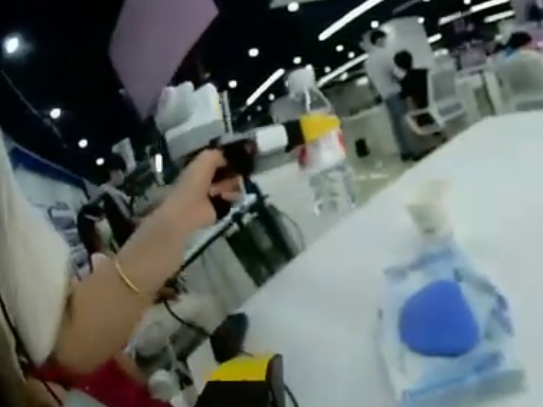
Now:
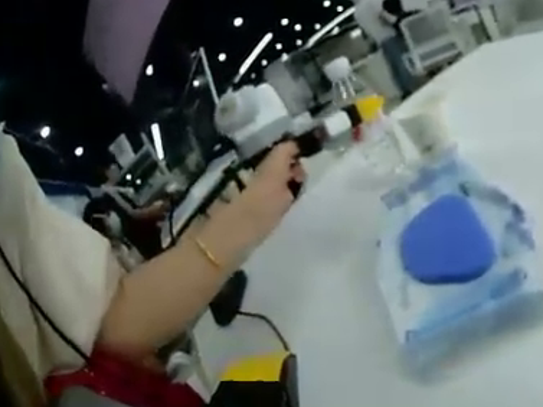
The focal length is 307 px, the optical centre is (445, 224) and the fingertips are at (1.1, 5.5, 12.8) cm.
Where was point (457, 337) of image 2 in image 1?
[445, 403]
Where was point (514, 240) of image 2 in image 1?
[497, 325]
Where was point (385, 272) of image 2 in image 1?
[385, 339]
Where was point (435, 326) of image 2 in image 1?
[427, 390]
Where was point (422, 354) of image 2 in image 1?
out of view
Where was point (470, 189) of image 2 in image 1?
[462, 276]
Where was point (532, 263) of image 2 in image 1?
[509, 347]
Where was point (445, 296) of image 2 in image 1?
[437, 367]
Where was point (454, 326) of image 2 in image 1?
[443, 393]
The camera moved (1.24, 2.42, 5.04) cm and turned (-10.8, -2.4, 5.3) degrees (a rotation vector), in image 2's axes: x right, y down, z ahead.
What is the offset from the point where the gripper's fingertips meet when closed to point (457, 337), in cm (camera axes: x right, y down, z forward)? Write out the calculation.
Same point in image 1: (445, 403)
Lens distortion: too large to triangulate
Depth ≈ 17.9 cm
Right of the camera ≈ 0.7 cm
Down from the camera ≈ 6.9 cm
From the fingertips = (right, down, depth) - fingertips = (0.7, 6.9, 17.9) - (1.1, 5.5, 12.8) = (-0.4, 1.4, 5.1) cm
Between the fingers? no
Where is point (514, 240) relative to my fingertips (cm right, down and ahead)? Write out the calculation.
Same point in image 1: (497, 325)
Lens distortion: too large to triangulate
Depth ≈ 22.5 cm
Right of the camera = (x - centre x) * depth / focal length = (514 - 445) * 22.5 / 307 = 5.1 cm
Down from the camera = (y - centre y) * depth / focal length = (240 - 224) * 22.5 / 307 = 1.2 cm
From the fingertips = (right, down, depth) - fingertips = (5.1, 1.2, 22.5) - (1.1, 5.5, 12.8) = (4.0, -4.3, 9.7) cm
Between the fingers? no
